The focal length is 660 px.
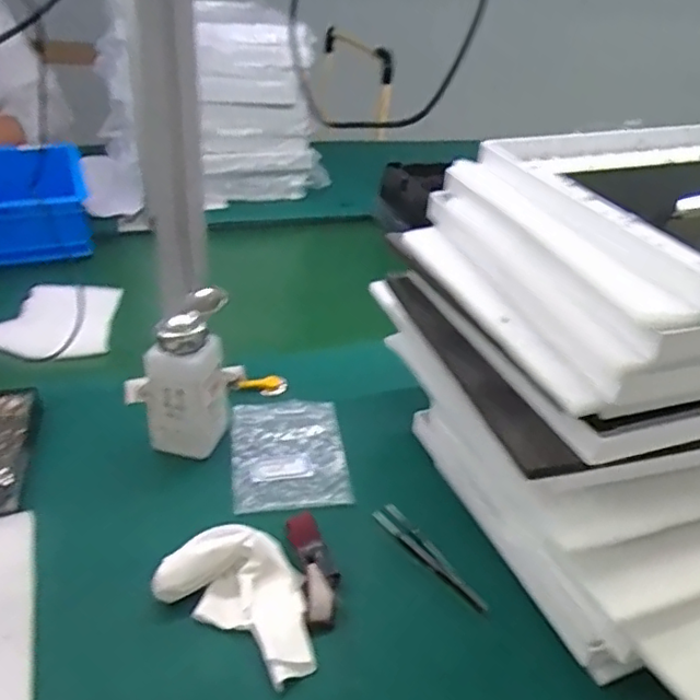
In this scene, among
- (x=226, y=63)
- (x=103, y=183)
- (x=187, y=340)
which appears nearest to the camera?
(x=187, y=340)

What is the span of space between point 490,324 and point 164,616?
0.295 metres

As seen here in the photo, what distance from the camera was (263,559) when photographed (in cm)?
46.9

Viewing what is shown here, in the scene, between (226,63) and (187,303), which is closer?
(187,303)

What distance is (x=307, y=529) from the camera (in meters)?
0.495

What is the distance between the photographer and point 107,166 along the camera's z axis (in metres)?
1.021

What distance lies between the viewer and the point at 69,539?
1.655ft

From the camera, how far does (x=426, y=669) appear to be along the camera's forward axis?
1.421ft

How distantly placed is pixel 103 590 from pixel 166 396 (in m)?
0.152

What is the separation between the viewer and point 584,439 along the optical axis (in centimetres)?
37.9

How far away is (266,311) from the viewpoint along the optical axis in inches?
47.37

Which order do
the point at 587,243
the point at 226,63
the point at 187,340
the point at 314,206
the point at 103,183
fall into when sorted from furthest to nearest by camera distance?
the point at 314,206 > the point at 103,183 > the point at 226,63 > the point at 187,340 > the point at 587,243

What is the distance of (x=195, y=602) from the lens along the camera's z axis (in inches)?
18.18

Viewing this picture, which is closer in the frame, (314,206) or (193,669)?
(193,669)

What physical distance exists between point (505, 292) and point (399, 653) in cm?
25.0

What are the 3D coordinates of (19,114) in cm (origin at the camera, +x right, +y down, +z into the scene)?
(-58.0, -41.3, 117.1)

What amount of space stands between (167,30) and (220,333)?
746 mm

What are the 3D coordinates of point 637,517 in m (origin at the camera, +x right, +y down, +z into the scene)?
(0.176, 0.103, 0.403)

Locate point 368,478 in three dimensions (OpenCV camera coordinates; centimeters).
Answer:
(1.6, 11.0, 56.7)

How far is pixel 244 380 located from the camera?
659 mm

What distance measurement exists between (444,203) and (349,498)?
0.827 feet

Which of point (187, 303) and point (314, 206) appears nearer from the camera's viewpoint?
point (187, 303)

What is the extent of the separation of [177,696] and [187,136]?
392 millimetres
